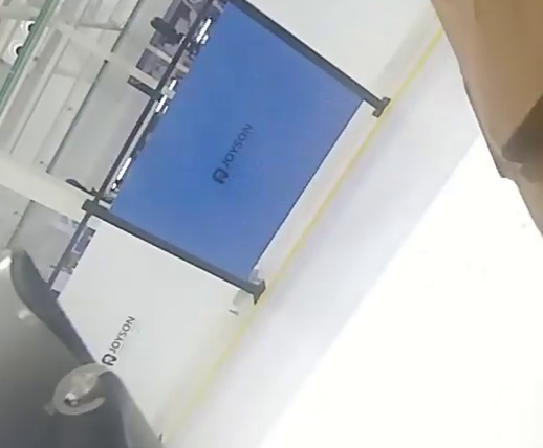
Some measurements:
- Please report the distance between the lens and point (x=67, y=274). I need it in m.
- approximately 3.840 m
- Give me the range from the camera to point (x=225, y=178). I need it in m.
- approximately 3.487 m
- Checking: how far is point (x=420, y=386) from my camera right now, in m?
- approximately 0.462 m
